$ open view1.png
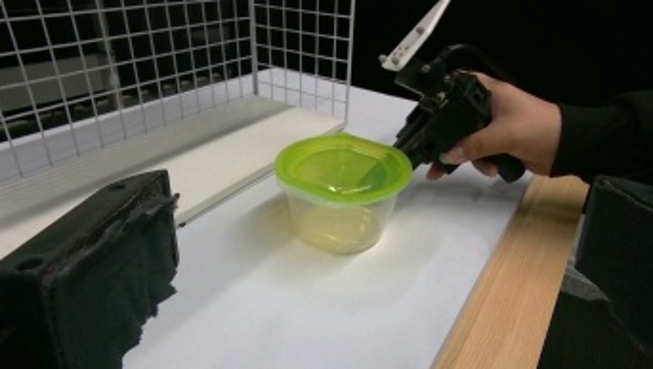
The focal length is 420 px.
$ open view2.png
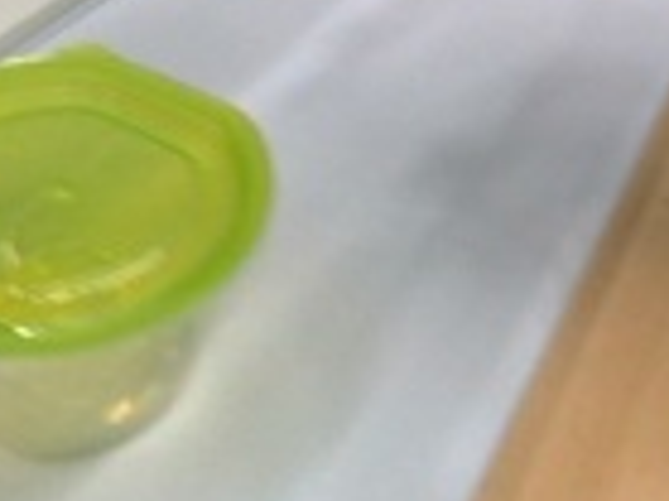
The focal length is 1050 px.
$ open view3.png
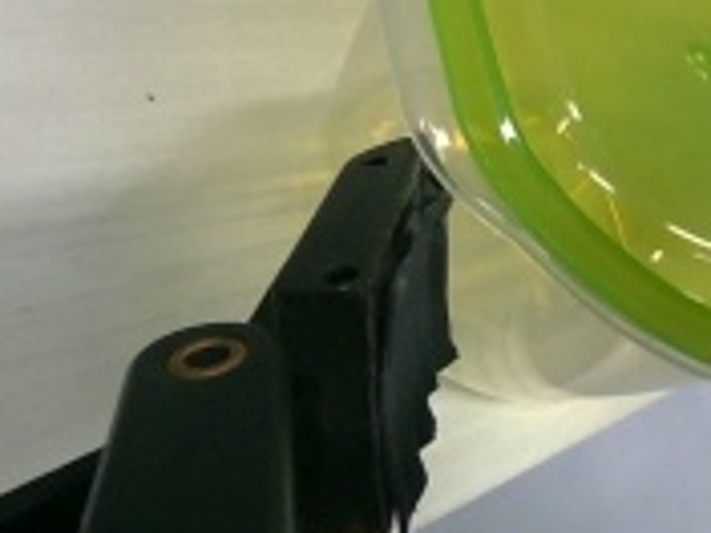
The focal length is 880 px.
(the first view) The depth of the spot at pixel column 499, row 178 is 17.6 in.
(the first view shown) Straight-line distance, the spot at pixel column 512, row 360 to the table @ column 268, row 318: 6.4 in.
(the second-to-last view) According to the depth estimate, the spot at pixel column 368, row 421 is 11.6 in from the camera.
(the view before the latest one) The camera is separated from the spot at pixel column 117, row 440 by 11.0 in.
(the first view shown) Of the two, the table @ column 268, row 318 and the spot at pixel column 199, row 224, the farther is the spot at pixel column 199, row 224.
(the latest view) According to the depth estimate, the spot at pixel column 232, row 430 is 2.7 in from the camera.
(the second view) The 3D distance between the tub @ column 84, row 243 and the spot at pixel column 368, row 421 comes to 3.7 in.
